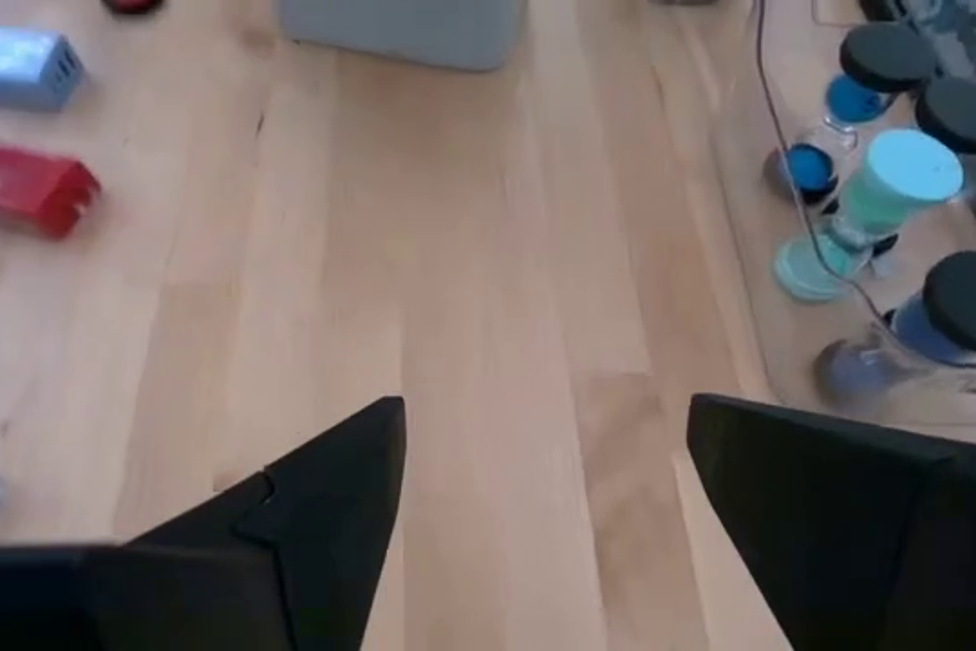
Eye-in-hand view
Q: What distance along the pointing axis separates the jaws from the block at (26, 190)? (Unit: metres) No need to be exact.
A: 0.25
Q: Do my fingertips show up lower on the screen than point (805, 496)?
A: no
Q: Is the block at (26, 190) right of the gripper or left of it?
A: left
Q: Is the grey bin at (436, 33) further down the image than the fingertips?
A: no
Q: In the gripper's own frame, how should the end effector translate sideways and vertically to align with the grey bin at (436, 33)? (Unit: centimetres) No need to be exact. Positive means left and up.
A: (6, 10)
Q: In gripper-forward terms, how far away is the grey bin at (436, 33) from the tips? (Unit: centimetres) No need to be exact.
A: 36
